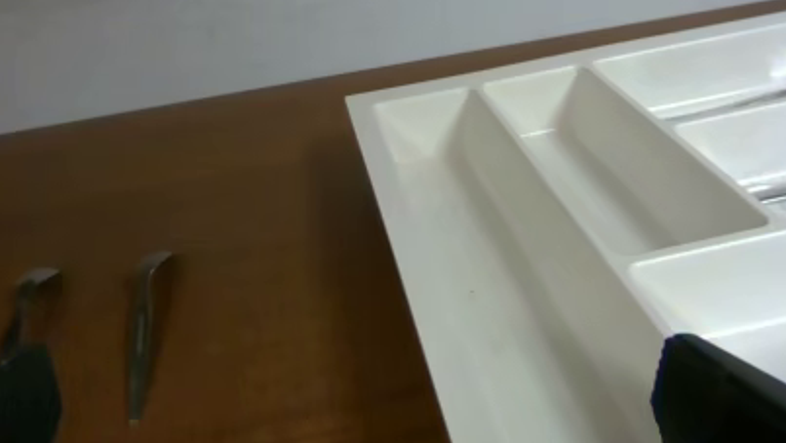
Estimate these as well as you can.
Query: Identify whether the white cutlery tray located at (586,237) is left or right of the gripper in the image.
Result: Right.
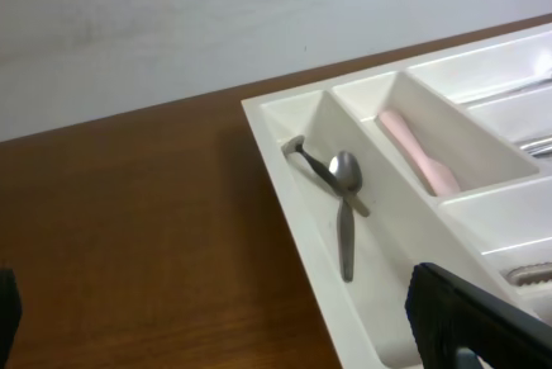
Query: Identify whether the white cutlery tray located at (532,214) is left or right of the gripper in the image.
Result: Right.
